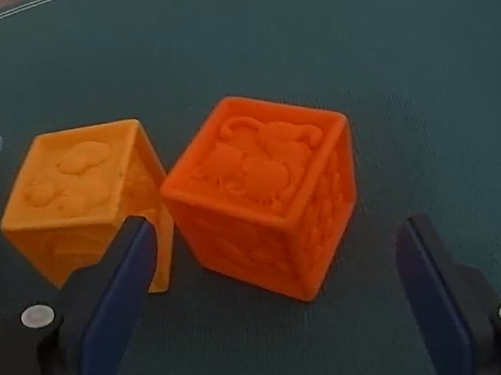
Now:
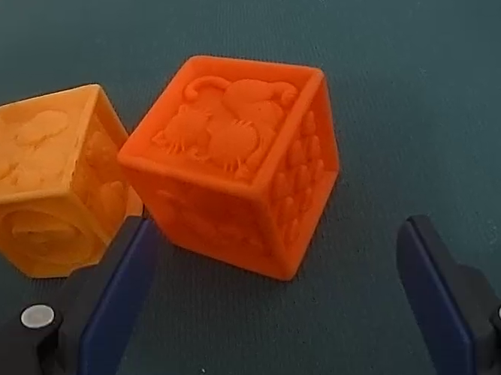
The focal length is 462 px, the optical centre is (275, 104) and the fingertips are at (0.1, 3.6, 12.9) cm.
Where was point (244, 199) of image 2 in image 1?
[277, 230]
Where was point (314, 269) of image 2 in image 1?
[333, 290]
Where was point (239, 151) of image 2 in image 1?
[273, 187]
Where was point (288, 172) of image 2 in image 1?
[314, 206]
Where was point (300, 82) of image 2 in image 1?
[325, 126]
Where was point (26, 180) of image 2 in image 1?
[72, 207]
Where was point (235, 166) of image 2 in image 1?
[269, 201]
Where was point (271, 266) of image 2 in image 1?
[296, 288]
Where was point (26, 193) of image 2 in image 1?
[72, 219]
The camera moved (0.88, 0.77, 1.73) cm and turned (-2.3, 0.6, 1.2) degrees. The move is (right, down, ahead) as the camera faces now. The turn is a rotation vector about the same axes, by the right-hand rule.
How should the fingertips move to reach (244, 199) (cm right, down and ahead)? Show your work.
Same point in image 1: (277, 230)
Lens distortion: small
With the camera's turn undone = (277, 230) rotated by (2.3, -0.6, -1.2) degrees = (275, 210)
Disparity in x = 275 - 244 = 31 px
Pixels from centre = 275 - 275 = 0 px
Depth = (focal length * move right - pixels from centre * move ahead) / disparity = (462 * 0.88 - 0 * 1.73) / 31 = (406.56 - 0) / 31 = 406.56 / 31 = 13.1 cm
Right of the camera = (x - centre x) * depth / focal length = (244 - 275) * 13.1 / 462 = -0.9 cm
Down from the camera = (y - centre y) * depth / focal length = (199 - 104) * 13.1 / 462 = 2.7 cm
Offset = (right, down, depth) - fingertips = (-0.9, 2.7, 13.1) - (0.1, 3.6, 12.9) = (-1.0, -0.9, 0.2) cm
Would closing now pinch that exact spot? yes
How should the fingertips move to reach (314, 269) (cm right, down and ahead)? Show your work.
Same point in image 1: (333, 290)
Lens distortion: too large to triangulate
Depth by eye: about 15.5 cm
Right of the camera: about 1.4 cm
Down from the camera: about 5.8 cm
Offset = (right, down, depth) - fingertips = (1.4, 5.8, 15.5) - (0.1, 3.6, 12.9) = (1.3, 2.2, 2.6) cm
Would closing now pinch that exact spot? no
